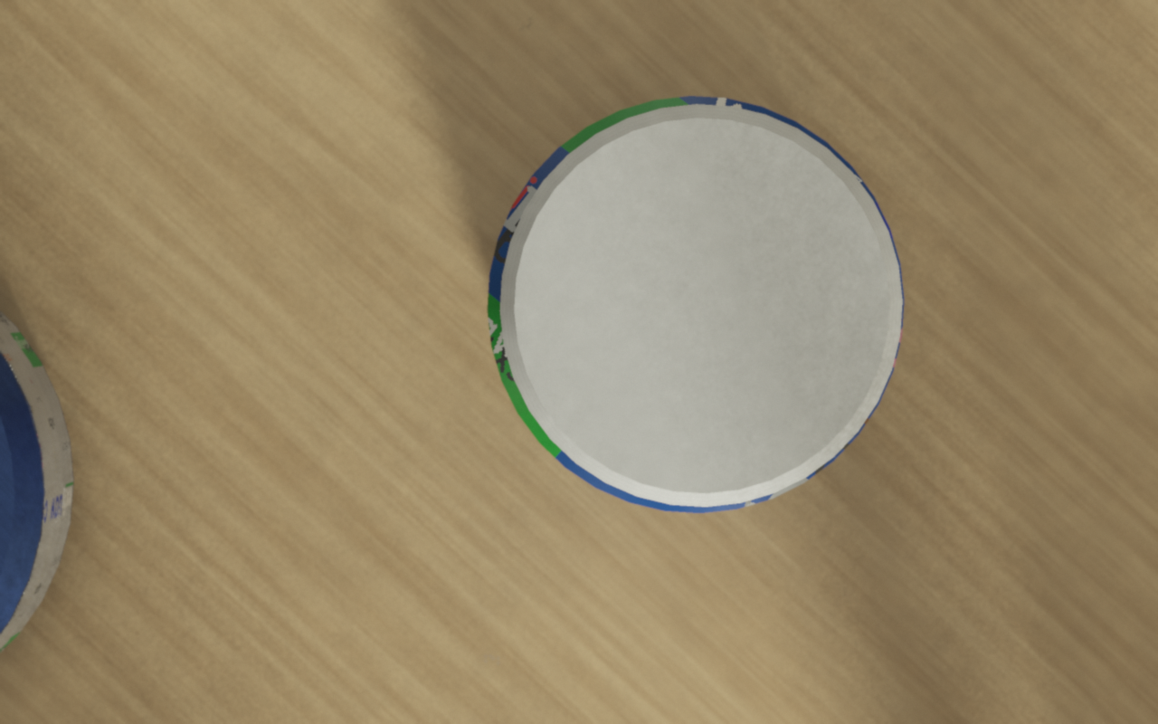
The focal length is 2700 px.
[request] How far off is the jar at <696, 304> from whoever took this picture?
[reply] 372 mm
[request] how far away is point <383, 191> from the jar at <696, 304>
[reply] 125 mm
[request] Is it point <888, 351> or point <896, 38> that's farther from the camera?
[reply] point <896, 38>
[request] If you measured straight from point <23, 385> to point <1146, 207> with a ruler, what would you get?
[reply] 200 mm
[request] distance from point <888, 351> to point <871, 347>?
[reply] 3 mm
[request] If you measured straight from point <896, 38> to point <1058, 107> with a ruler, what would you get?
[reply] 32 mm
